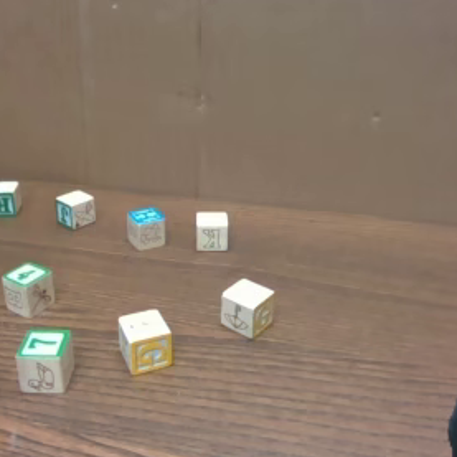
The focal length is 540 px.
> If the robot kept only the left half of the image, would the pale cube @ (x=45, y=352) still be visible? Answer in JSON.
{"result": "yes"}
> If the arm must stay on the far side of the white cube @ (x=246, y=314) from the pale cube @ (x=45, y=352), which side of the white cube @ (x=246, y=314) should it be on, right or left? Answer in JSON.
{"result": "right"}
